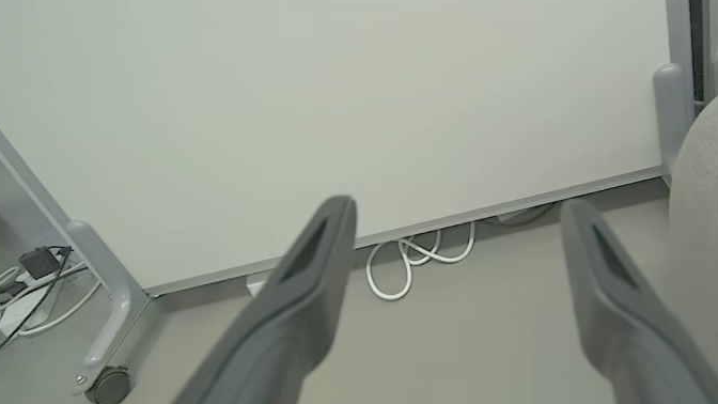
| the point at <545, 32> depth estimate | 65 centimetres |
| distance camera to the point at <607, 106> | 69 centimetres |
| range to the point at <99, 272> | 99 centimetres |
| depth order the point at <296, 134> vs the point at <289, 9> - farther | the point at <296, 134> |
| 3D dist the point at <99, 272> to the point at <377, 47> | 64 centimetres |
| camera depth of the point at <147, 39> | 75 centimetres |
